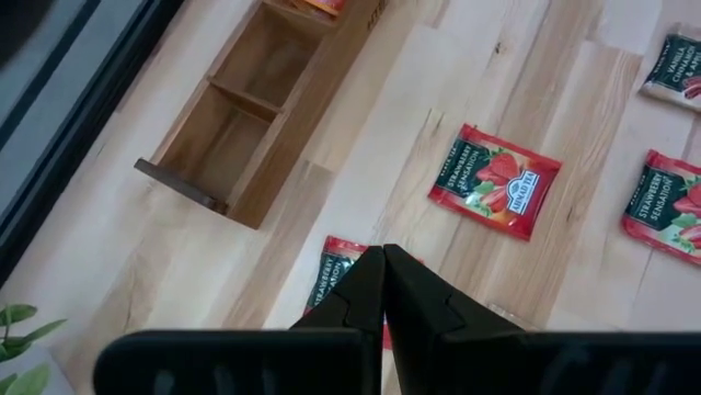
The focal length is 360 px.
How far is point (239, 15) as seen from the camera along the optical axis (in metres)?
0.336

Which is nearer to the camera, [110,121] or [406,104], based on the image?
[406,104]

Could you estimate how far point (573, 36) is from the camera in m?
0.280

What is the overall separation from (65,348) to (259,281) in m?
0.169

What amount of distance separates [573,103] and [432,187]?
0.411ft

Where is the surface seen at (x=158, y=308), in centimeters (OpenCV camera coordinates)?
(-15.3, 8.4, 27.7)

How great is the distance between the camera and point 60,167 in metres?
0.310

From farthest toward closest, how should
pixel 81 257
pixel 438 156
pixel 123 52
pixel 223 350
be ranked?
1. pixel 123 52
2. pixel 81 257
3. pixel 438 156
4. pixel 223 350

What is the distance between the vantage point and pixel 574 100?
0.878 ft

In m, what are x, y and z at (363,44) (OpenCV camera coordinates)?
(0.009, -0.135, 0.306)

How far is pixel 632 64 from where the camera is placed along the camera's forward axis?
0.267 meters

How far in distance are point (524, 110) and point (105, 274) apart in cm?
36.1

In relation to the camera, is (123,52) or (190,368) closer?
(190,368)

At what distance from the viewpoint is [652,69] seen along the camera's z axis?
0.866 ft

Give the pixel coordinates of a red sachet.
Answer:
(342, 270)

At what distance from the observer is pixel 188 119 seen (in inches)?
10.29

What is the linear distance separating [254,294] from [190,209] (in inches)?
3.63

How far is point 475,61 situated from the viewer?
0.943 feet
